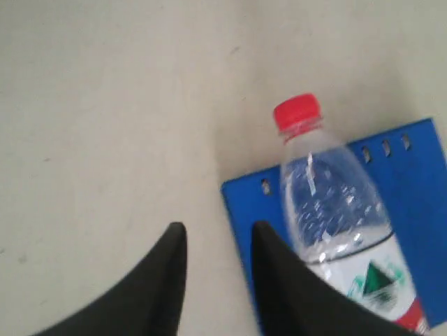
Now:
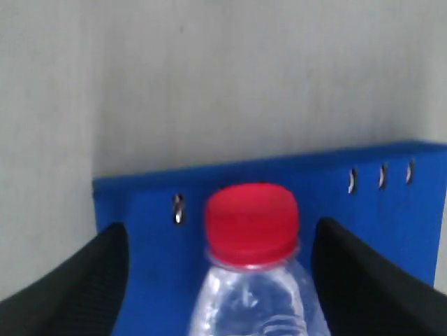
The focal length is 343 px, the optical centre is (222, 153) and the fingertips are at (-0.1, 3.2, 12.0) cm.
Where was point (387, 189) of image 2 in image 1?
[393, 156]
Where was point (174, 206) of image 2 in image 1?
[263, 186]
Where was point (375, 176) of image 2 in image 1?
[381, 149]
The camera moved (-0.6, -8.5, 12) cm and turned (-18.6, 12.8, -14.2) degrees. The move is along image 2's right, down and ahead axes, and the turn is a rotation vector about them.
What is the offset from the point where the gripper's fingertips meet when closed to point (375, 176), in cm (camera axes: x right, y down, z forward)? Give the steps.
Same point in image 1: (381, 149)
Lens distortion: small
Corrected for the turn = (381, 149) rotated by (18.6, -12.8, 14.2) degrees = (310, 68)
Shift in y = 68 - 176 = -108 px
Pixels from centre = 68 - 153 = -85 px
Depth = (focal length × move down - pixels from centre × move ahead) / shift = (343 × (-8.5) - (-85) × 12) / (-108) = (-2915.5 - (-1020)) / (-108) = -1895.5 / (-108) = 17.6 cm
Right of the camera = (x - centre x) × depth / focal length = (375 - 222) × 17.6 / 343 = 7.9 cm
Down from the camera = (y - centre y) × depth / focal length = (176 - 153) × 17.6 / 343 = 1.2 cm
Offset = (right, down, depth) - fingertips = (7.9, 1.2, 17.6) - (-0.1, 3.2, 12.0) = (8.0, -2.0, 5.6) cm
Between the fingers? no
